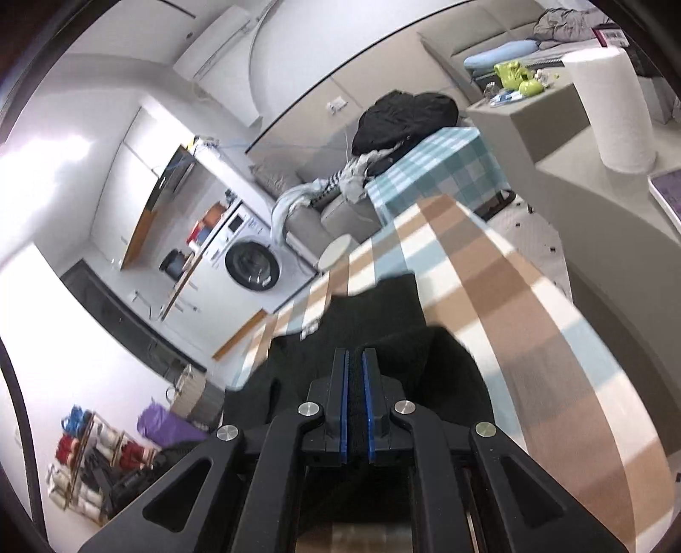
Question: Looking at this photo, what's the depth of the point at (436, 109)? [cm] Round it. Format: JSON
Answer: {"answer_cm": 124}

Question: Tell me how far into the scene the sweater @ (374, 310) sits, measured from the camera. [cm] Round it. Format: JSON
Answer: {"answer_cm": 38}

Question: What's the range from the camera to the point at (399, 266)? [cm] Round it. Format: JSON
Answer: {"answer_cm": 45}

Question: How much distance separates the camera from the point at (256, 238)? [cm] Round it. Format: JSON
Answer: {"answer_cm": 200}

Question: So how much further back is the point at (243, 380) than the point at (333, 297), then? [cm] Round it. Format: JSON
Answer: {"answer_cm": 10}

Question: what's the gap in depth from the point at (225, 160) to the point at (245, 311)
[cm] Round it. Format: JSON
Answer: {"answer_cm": 70}

